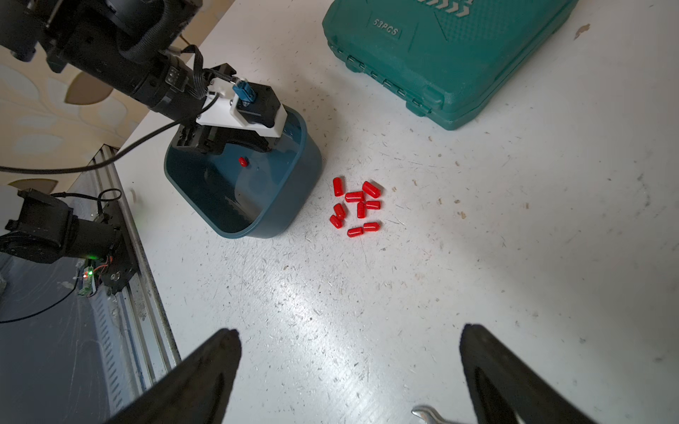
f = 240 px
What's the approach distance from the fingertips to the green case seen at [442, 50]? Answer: 0.222 m
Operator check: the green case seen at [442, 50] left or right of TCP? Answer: Right
